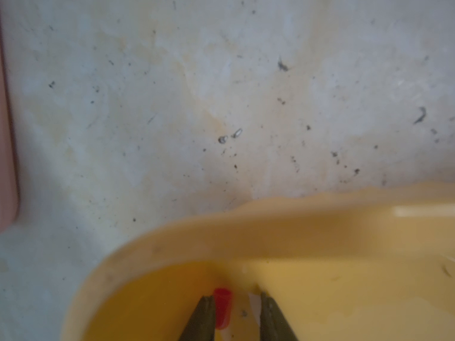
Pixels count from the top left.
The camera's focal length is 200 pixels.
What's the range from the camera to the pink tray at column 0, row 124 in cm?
approx. 12.1 centimetres

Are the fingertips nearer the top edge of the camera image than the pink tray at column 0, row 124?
no

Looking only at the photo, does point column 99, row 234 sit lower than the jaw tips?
no

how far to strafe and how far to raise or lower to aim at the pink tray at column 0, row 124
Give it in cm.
14.0 centimetres to the left and 6.6 centimetres up

